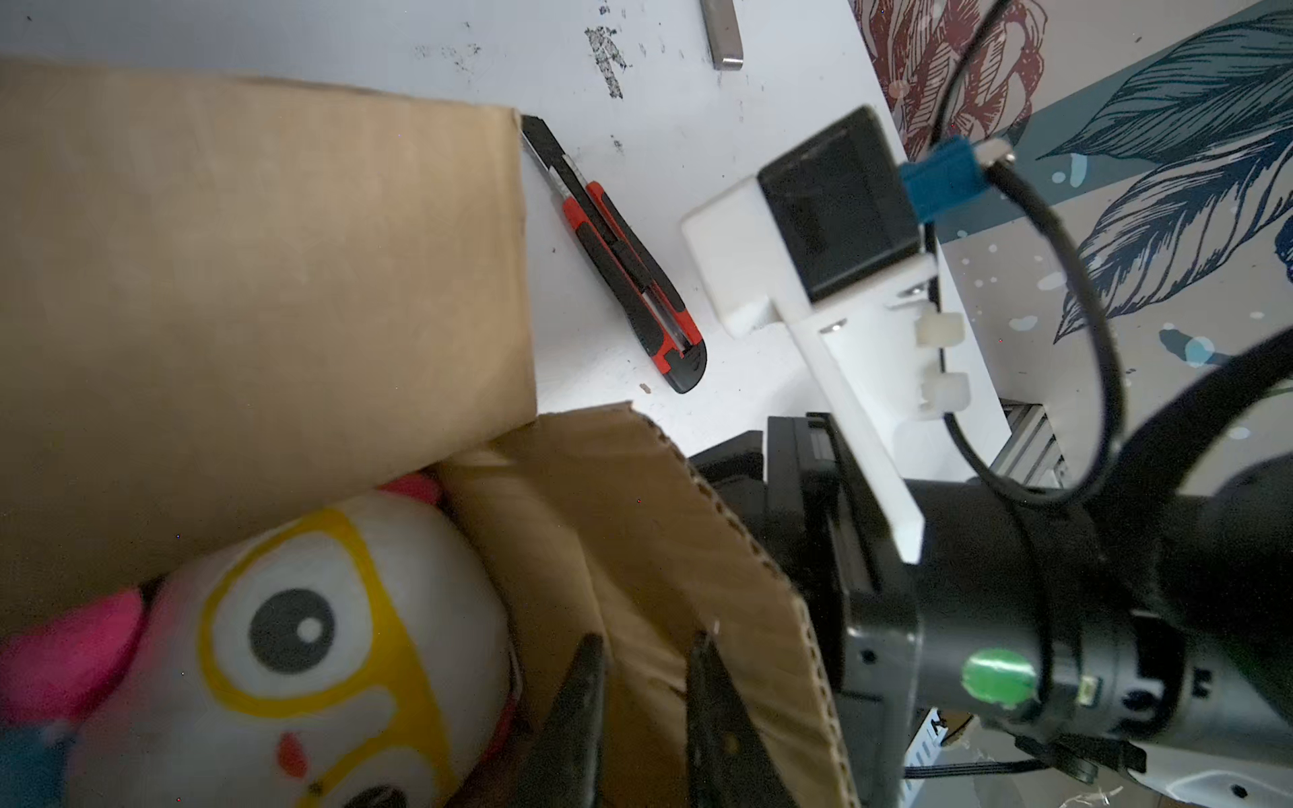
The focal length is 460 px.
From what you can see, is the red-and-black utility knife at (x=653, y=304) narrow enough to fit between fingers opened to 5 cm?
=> yep
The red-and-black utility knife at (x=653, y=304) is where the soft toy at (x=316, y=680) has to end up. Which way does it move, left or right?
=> right
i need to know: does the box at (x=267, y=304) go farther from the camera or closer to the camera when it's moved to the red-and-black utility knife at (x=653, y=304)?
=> farther
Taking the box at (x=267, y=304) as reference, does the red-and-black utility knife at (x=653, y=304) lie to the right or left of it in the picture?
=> right
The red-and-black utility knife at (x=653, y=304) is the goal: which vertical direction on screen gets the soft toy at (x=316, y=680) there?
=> up
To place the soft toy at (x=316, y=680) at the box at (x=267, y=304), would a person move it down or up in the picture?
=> up
